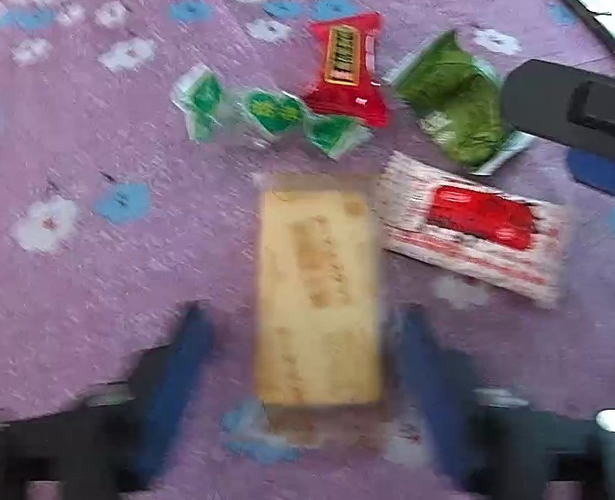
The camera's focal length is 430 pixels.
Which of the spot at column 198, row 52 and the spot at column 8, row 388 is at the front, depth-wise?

The spot at column 8, row 388 is the nearer one.

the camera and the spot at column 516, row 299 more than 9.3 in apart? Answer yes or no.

No.

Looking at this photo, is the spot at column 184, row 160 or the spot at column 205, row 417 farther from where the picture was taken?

It would be the spot at column 184, row 160.

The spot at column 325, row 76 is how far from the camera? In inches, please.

The depth is 6.2 in.

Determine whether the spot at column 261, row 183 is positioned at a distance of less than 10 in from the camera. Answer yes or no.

Yes.

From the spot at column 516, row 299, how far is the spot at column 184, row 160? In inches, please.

~5.1 in

